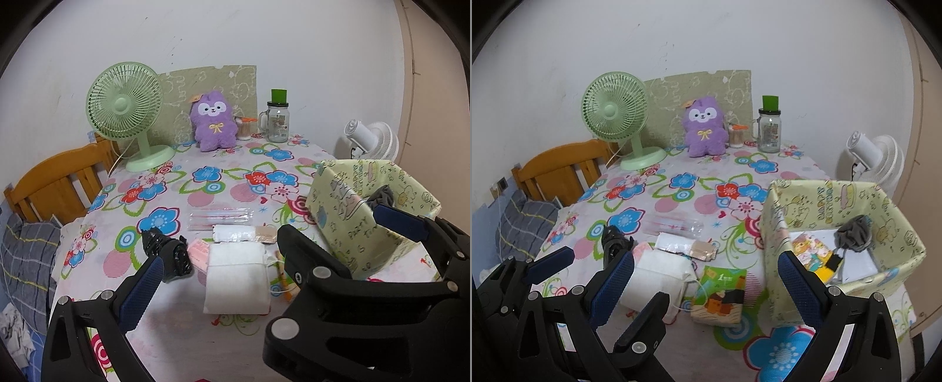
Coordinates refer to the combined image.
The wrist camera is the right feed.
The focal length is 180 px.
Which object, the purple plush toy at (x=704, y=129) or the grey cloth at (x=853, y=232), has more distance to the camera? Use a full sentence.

In this photo, of the purple plush toy at (x=704, y=129) and the grey cloth at (x=853, y=232), the more distant one is the purple plush toy.

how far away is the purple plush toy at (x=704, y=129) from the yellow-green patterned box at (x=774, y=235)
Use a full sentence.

From the yellow-green patterned box at (x=774, y=235) to the purple plush toy at (x=704, y=129) it is 45.0 cm.

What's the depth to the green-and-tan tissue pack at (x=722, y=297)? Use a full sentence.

In this image, the depth of the green-and-tan tissue pack at (x=722, y=297) is roughly 18.0 cm.

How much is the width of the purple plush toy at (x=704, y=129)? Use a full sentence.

The span of the purple plush toy at (x=704, y=129) from edge to edge is 13.0 cm.

